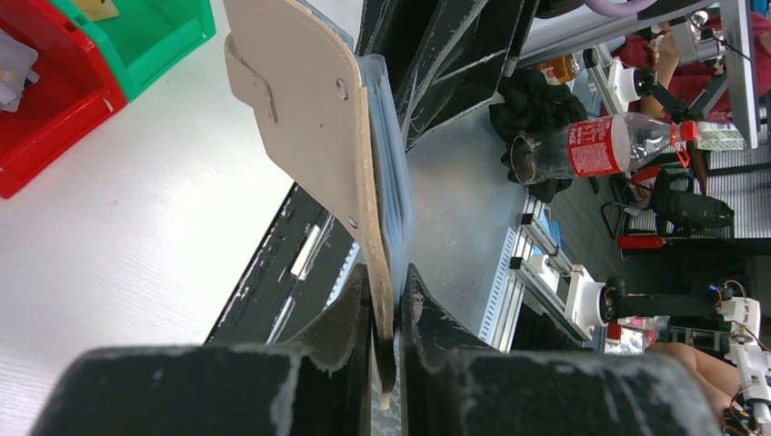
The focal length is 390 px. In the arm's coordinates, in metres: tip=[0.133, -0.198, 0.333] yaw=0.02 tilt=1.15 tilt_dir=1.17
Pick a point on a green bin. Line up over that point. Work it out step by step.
Green bin: pixel (159, 29)
Spot straight below the gripper: (168, 263)
Gap right in the picture ≈ -0.020 m
Gap up in the picture ≈ 0.235 m
Picture right, in the arm's axes = (cos(yaw), sin(yaw)) = (cos(0.02), sin(0.02)) = (1.000, 0.020)
Picture up, in the arm's axes = (-sin(yaw), cos(yaw)) = (-0.020, 1.000)
Move = gap right * picture right + gap up * picture up = -0.020 * (1.000, 0.020) + 0.235 * (-0.020, 1.000) = (-0.025, 0.235) m
Goal = tip + move = (0.133, -0.198) + (-0.025, 0.235) = (0.108, 0.037) m
Length of the move = sqrt((-0.025)^2 + 0.235^2) = 0.236 m
Lined up to begin with (within 0.02 m)? 0.236 >= 0.02, so no
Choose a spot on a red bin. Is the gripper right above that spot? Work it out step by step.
Red bin: pixel (75, 97)
Spot straight below the gripper: (168, 263)
Gap right in the picture ≈ -0.081 m
Gap up in the picture ≈ 0.145 m
Picture right, in the arm's axes = (cos(yaw), sin(yaw)) = (cos(0.02), sin(0.02)) = (1.000, 0.020)
Picture up, in the arm's axes = (-sin(yaw), cos(yaw)) = (-0.020, 1.000)
Move = gap right * picture right + gap up * picture up = -0.081 * (1.000, 0.020) + 0.145 * (-0.020, 1.000) = (-0.084, 0.143) m
Goal = tip + move = (0.133, -0.198) + (-0.084, 0.143) = (0.049, -0.055) m
Length of the move = sqrt((-0.084)^2 + 0.143^2) = 0.166 m
Lined up (within 0.02 m)? 0.166 >= 0.02, so no
